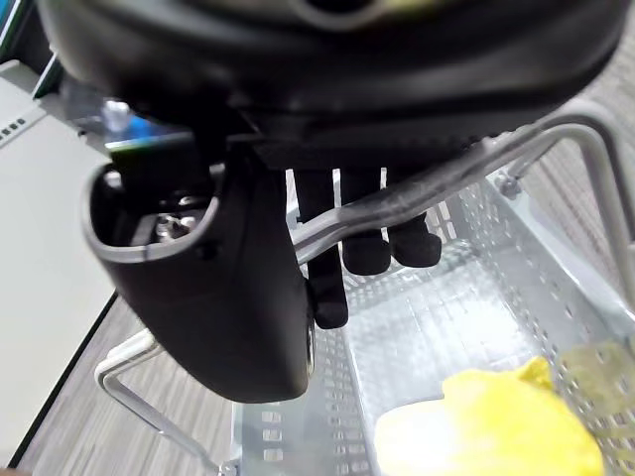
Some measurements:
the spot at pixel [446, 122] distance to camera:
5.4 cm
camera-to-spot at pixel [537, 268] distance:
20.2 cm
the spot at pixel [361, 294] observed depth:
42.1 cm
